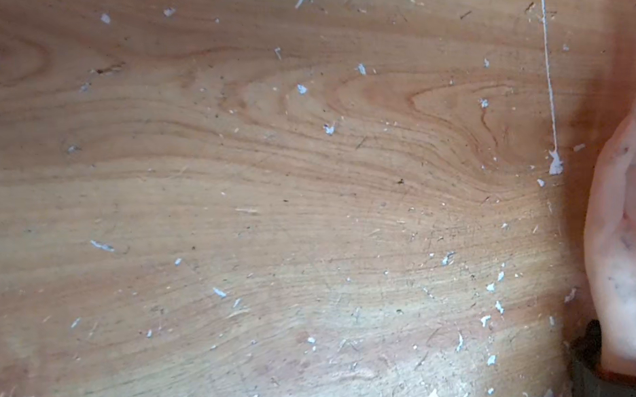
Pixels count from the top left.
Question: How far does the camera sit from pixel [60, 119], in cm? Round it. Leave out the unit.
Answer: 18

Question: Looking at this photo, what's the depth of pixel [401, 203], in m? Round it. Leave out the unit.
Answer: 0.21

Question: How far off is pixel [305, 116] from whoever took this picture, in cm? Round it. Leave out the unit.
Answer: 20

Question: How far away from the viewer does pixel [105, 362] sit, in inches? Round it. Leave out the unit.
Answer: 7

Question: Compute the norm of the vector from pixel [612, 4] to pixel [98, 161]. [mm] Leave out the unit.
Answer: 263

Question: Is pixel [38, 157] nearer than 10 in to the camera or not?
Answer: yes

